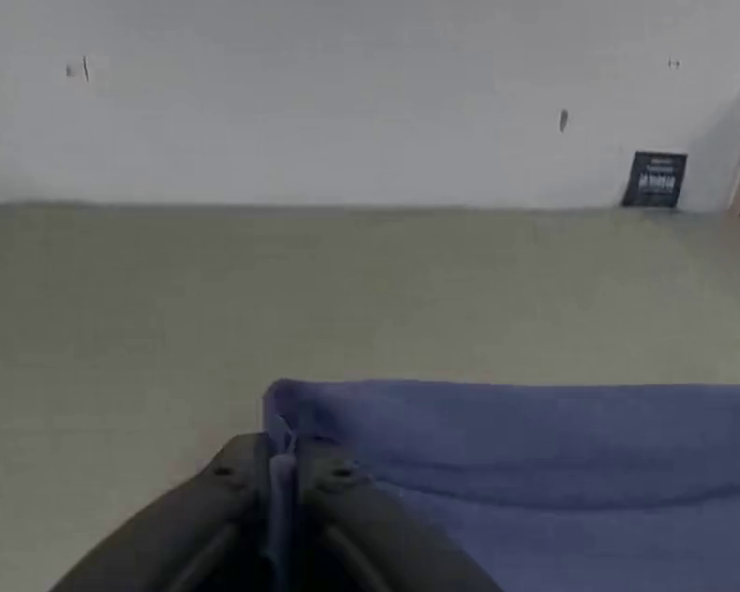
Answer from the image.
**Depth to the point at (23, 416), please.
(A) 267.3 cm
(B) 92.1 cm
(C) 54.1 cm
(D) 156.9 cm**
C

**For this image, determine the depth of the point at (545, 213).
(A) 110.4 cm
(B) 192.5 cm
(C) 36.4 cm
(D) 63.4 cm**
A

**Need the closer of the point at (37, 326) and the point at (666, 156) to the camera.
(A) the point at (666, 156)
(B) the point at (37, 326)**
B

